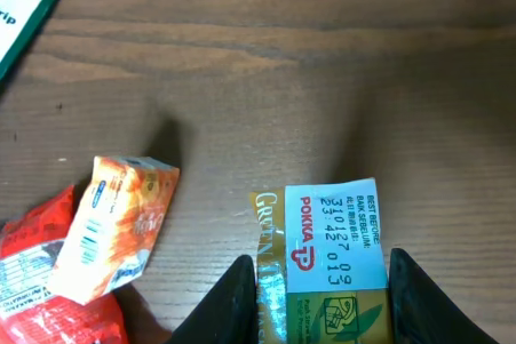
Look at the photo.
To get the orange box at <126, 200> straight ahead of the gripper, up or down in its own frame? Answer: down
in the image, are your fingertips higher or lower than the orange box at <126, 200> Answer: lower
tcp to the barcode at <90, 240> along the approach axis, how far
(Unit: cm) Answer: 7.5 cm
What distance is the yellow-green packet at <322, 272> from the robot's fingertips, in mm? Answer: 11 mm
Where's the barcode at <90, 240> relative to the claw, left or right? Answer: left
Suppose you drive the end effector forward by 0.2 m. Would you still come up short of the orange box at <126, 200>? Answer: no
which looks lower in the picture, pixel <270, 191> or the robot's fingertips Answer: the robot's fingertips
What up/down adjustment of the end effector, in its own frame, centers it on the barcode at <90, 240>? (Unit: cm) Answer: 4.6 cm down
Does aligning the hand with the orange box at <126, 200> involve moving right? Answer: no
